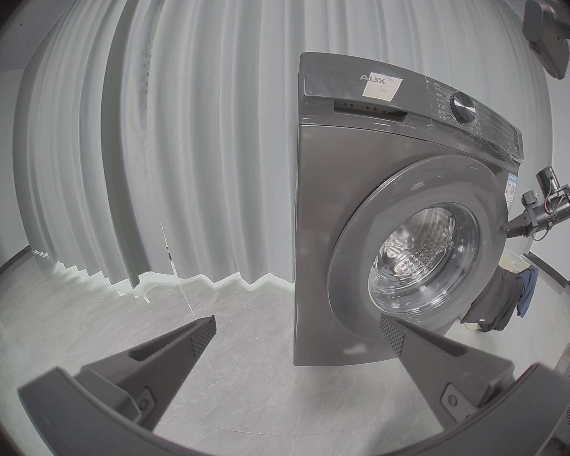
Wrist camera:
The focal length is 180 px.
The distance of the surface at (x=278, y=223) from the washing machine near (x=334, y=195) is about 55 cm.
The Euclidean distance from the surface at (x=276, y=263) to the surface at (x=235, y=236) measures 25 cm.
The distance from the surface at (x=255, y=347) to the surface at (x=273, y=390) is 18 cm.
